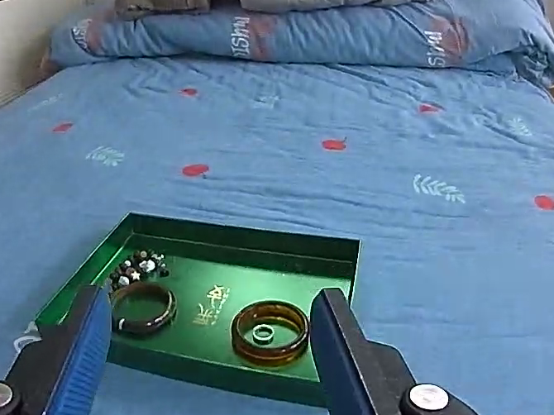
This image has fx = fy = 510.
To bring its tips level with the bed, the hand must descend 28.0 centimetres.
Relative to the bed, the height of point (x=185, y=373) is 1.6 centimetres.
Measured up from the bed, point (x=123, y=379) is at 0.0 centimetres.
